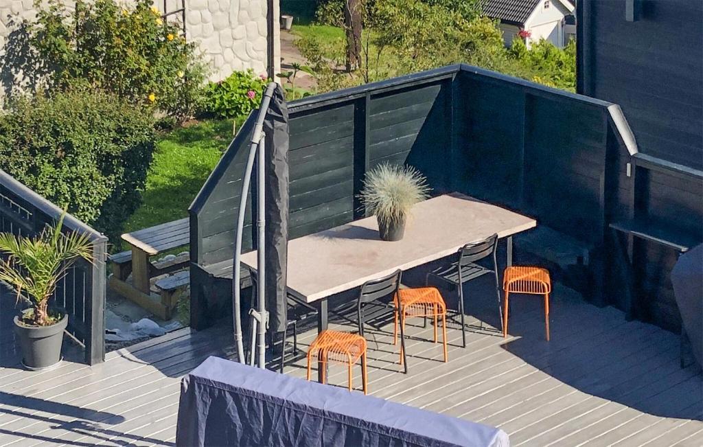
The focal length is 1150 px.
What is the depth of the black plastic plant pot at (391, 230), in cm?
874.2
